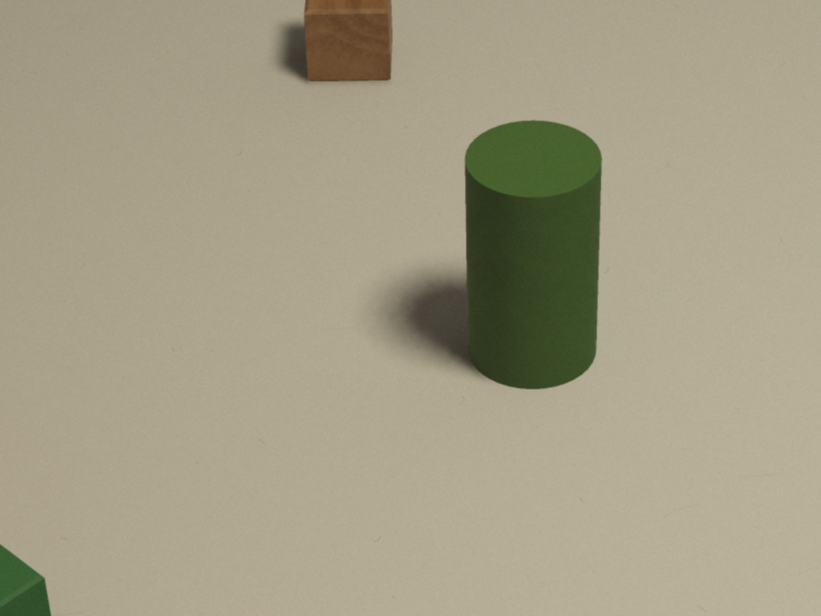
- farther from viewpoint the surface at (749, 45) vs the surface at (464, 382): the surface at (749, 45)
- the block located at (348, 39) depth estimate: 963 millimetres
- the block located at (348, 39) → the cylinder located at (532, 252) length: 219 millimetres
